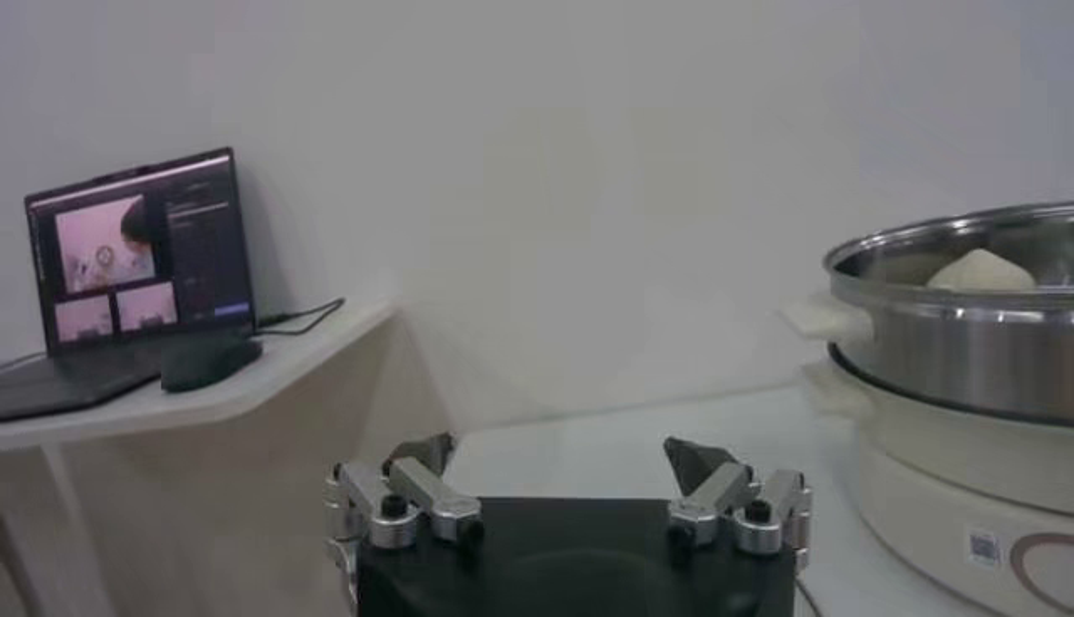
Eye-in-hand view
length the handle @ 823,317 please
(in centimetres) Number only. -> 6.4
